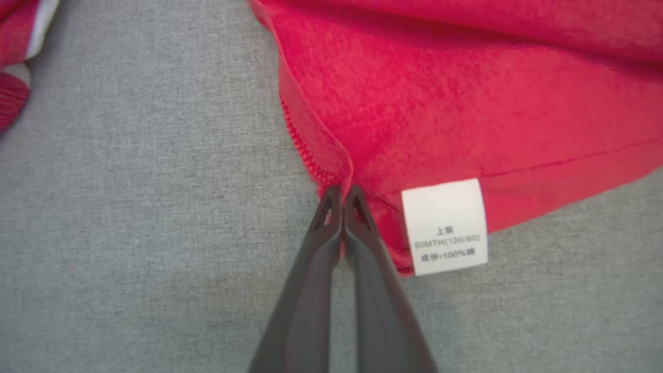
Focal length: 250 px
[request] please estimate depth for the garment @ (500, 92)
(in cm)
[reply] 10.1cm.
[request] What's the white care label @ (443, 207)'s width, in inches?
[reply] 1.0in.
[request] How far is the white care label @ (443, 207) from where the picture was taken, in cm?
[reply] 8.6cm.
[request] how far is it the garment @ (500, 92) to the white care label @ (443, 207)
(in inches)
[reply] 2.2in.
